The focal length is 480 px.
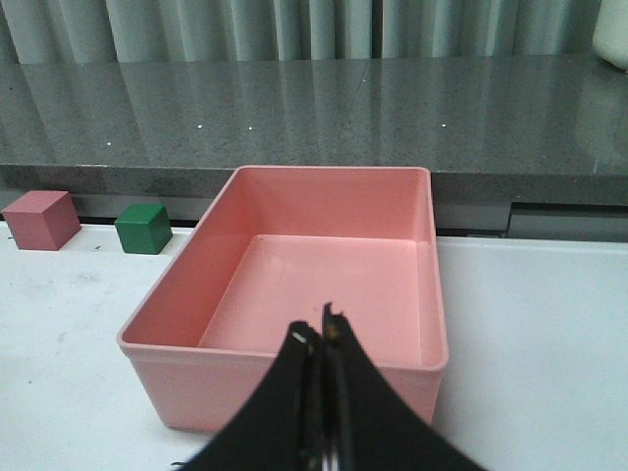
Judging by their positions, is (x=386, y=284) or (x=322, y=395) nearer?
(x=322, y=395)

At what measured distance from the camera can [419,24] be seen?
1.125 meters

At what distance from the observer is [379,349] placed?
468 mm

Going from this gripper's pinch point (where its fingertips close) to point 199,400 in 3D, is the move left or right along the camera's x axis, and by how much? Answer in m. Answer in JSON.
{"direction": "left", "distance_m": 0.089}

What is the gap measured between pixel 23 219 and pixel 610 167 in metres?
0.740

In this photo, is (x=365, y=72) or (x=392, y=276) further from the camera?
(x=365, y=72)

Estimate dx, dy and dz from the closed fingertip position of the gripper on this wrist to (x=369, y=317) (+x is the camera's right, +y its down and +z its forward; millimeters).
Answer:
(59, 66, 391)

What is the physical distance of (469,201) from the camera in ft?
1.998

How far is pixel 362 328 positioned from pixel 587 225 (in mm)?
327

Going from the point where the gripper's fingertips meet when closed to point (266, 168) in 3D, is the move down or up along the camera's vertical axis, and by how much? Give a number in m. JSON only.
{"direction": "up", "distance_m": 0.102}

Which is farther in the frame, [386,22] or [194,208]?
[386,22]

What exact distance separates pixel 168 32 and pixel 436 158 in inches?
35.73

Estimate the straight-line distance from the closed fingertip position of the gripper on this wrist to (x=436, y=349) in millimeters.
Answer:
258

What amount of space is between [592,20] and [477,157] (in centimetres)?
68.2

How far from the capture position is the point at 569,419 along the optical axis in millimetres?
395

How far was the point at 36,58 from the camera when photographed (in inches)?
51.55

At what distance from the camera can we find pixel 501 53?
1.114 meters

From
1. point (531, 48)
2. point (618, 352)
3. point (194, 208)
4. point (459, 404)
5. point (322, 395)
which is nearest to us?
point (322, 395)

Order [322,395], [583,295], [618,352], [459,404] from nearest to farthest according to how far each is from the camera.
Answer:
[322,395]
[459,404]
[618,352]
[583,295]

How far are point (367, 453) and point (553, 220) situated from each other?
62.1 cm

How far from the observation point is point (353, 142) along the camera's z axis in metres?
0.695

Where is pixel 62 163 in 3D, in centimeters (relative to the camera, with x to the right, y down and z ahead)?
(-34.7, -8.5, 68.1)

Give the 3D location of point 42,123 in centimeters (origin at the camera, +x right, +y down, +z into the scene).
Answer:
(-46.6, -17.6, 84.8)

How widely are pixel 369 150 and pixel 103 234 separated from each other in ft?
1.300

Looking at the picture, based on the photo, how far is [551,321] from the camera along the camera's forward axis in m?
0.492

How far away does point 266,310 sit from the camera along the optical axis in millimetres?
524

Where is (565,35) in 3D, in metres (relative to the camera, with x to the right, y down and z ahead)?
(0.560, -0.414, 1.071)
